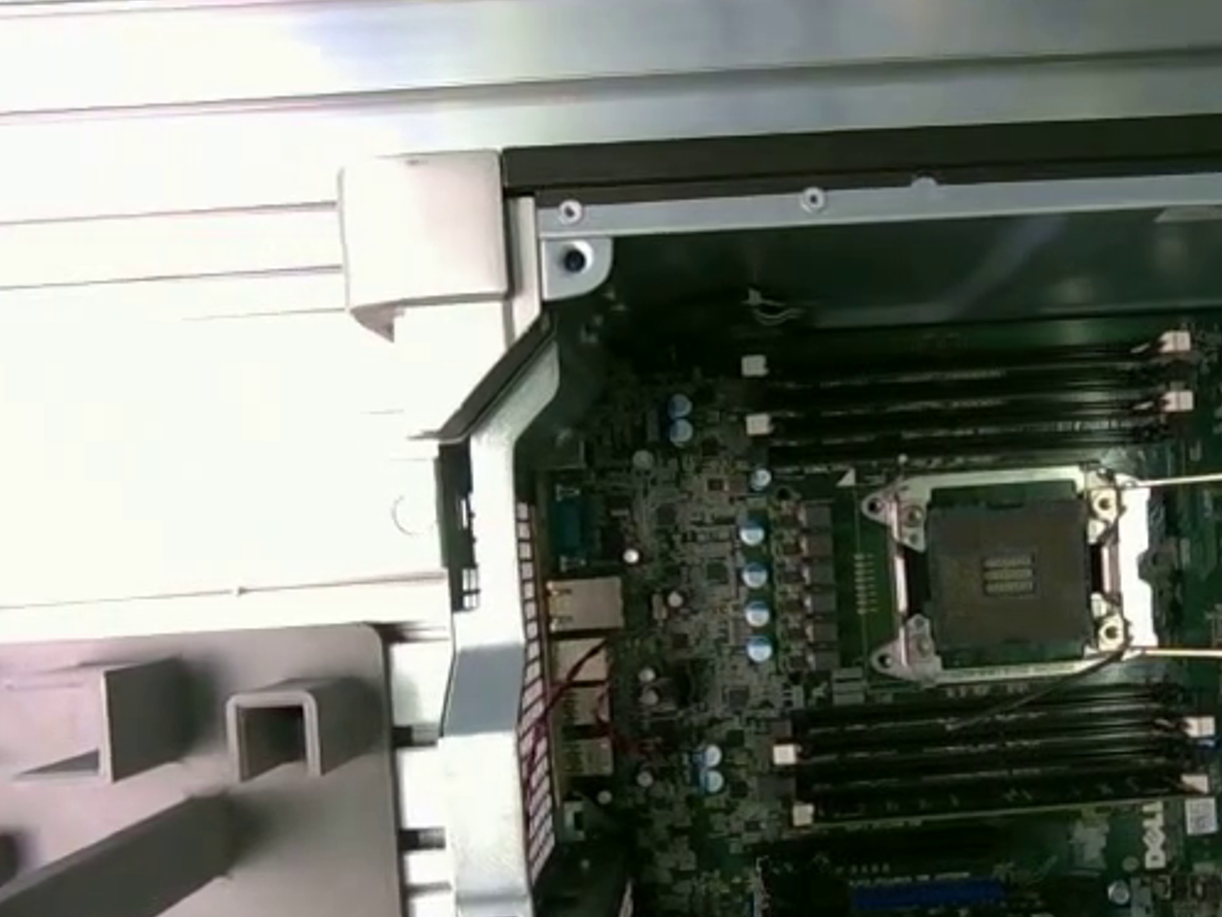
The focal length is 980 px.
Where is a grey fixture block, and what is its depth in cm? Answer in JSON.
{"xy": [139, 696], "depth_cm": 33.8}
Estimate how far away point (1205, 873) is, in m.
0.362
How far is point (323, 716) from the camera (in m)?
0.331
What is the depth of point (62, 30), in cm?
35.6
